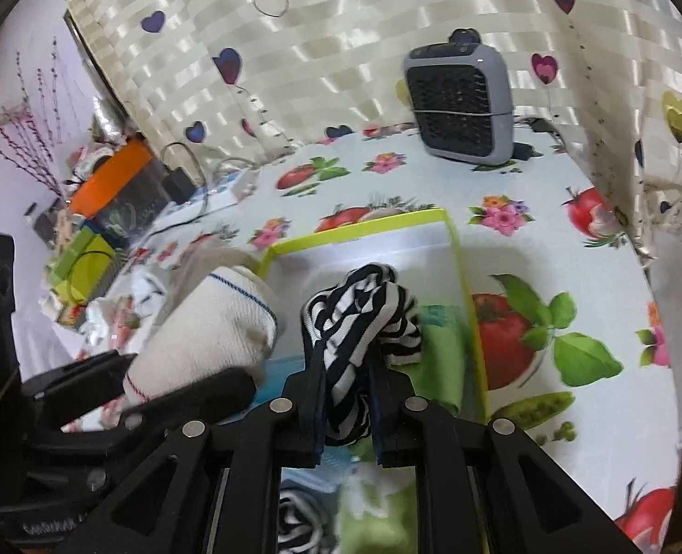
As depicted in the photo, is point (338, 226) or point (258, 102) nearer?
point (338, 226)

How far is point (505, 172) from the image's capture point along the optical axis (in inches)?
9.84

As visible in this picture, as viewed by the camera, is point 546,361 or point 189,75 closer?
point 546,361

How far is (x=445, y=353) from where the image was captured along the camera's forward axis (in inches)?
4.86

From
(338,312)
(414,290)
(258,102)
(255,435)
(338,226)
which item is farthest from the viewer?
(258,102)

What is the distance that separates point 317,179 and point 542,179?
0.28 m

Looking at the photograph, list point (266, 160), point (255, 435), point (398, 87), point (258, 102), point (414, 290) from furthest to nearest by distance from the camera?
point (266, 160) > point (258, 102) > point (398, 87) > point (414, 290) > point (255, 435)

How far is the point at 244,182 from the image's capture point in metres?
0.45

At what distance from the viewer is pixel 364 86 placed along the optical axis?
14.21 inches

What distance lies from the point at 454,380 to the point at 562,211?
19.3cm

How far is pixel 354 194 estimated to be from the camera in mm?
315

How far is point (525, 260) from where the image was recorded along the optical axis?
178 mm

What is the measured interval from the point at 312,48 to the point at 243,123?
8.22 inches

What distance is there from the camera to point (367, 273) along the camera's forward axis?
0.398 feet

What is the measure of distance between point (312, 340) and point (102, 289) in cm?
63.3

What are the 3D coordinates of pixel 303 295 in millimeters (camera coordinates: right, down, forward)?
(-31, 15, 234)

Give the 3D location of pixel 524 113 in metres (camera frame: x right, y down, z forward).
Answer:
(0.279, -0.249, 0.314)

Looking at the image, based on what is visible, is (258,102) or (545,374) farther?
(258,102)

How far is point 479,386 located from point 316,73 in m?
0.44

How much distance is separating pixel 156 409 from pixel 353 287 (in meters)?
0.09

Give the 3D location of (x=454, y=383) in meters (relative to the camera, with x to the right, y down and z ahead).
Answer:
(0.050, 0.046, 0.112)

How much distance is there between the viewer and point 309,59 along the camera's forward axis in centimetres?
33.0

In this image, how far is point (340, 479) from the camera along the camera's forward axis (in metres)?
0.10
